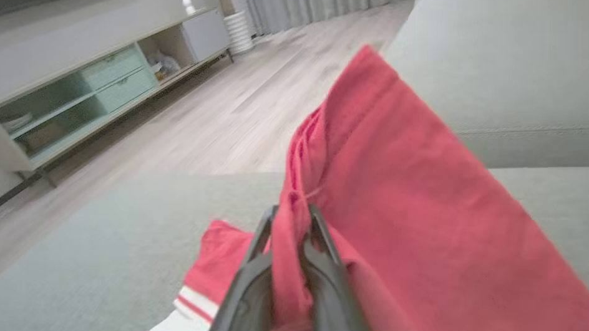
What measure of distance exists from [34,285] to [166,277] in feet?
0.643

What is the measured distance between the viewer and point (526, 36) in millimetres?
534

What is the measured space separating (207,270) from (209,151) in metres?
1.279

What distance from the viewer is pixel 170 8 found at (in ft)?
9.020

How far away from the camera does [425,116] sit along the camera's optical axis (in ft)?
0.426

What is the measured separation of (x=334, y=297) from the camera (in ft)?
0.218

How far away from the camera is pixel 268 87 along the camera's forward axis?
2.004 metres

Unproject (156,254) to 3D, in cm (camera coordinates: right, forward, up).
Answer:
(-13.9, 30.1, -9.0)

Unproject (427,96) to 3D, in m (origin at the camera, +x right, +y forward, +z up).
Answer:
(0.200, 0.476, 0.104)

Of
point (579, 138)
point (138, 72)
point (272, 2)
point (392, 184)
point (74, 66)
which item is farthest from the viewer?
point (272, 2)

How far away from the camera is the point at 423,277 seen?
118 millimetres

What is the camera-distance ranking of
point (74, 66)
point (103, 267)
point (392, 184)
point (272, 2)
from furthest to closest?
1. point (272, 2)
2. point (74, 66)
3. point (103, 267)
4. point (392, 184)

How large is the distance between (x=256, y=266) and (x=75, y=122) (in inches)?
91.81

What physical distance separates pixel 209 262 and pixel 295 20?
3819mm

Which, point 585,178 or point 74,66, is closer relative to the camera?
point 585,178

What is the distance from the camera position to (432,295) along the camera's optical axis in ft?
0.389

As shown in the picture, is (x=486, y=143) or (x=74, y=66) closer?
(x=486, y=143)

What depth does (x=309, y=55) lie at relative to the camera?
239.0 centimetres

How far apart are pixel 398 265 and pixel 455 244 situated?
0.024 meters

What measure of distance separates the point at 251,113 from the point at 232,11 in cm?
196.6

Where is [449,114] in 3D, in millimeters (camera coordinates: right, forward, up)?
(215, 434, 71)

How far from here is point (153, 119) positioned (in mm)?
2177

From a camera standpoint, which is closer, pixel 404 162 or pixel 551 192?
pixel 404 162
